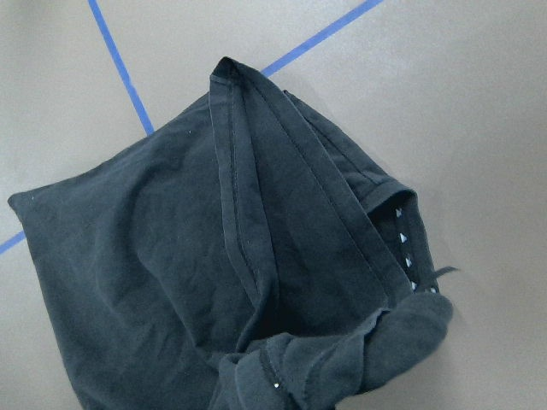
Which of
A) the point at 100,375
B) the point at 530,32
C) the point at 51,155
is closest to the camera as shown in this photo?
the point at 530,32

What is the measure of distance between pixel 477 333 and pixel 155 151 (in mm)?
322

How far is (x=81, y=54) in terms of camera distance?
1.531 feet

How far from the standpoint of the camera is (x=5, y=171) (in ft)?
1.555

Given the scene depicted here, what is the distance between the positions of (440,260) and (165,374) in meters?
0.259

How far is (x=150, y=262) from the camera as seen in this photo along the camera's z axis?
1.252ft

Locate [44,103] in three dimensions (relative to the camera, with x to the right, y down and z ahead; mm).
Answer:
(-275, -120, 472)

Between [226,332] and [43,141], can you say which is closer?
[226,332]

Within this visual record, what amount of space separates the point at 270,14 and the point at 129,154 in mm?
201

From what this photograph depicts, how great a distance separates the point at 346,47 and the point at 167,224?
0.237 meters

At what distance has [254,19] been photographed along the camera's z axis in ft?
1.321

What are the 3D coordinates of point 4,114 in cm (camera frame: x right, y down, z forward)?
(-33.6, -11.1, 49.0)

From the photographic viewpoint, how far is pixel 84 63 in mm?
463

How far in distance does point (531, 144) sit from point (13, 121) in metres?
0.553

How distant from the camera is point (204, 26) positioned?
41.9 cm

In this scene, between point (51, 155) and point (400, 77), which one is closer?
point (400, 77)

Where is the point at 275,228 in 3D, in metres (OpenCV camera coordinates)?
(0.001, 0.022, 0.346)

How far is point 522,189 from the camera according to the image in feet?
1.003

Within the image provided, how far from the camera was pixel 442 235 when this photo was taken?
31.8 cm

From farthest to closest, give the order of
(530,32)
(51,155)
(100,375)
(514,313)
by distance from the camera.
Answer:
(51,155)
(100,375)
(530,32)
(514,313)

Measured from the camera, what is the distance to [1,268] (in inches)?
17.74

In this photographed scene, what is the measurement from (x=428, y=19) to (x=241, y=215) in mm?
240

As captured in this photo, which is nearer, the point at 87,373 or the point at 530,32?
the point at 530,32
